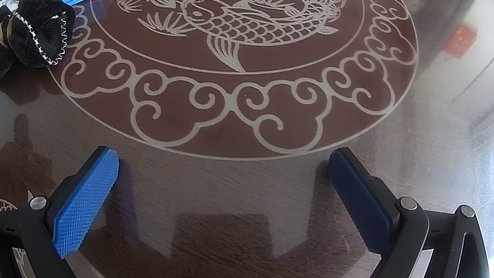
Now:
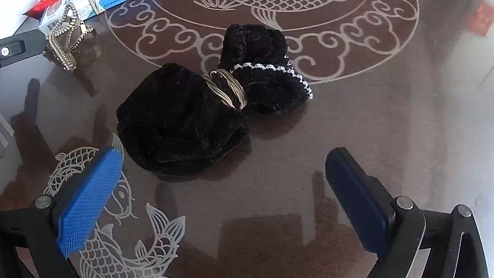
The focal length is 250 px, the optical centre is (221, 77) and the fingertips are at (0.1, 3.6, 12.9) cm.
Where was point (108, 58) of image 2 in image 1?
[30, 87]
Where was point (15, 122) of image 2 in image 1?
out of view
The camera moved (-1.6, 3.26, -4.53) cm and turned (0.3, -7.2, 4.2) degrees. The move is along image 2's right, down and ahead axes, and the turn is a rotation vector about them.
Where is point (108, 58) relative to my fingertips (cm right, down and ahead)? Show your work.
In image 1: (30, 87)
Lens distortion: too large to triangulate
Depth by eye ≈ 19.6 cm
Right of the camera ≈ -9.6 cm
Down from the camera ≈ -1.6 cm
Offset = (right, down, depth) − fingertips = (-9.6, -1.6, 19.6) − (0.1, 3.6, 12.9) = (-9.7, -5.2, 6.7) cm
Would the fingertips close on that exact spot? no
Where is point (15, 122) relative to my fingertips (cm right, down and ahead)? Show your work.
In image 1: out of view, so can't triangulate
Depth by eye ≈ 17.2 cm
Right of the camera ≈ -19.3 cm
Down from the camera ≈ 4.2 cm
Offset = (right, down, depth) − fingertips = (-19.3, 4.2, 17.2) − (0.1, 3.6, 12.9) = (-19.4, 0.6, 4.3) cm
Would the fingertips close on that exact spot? no
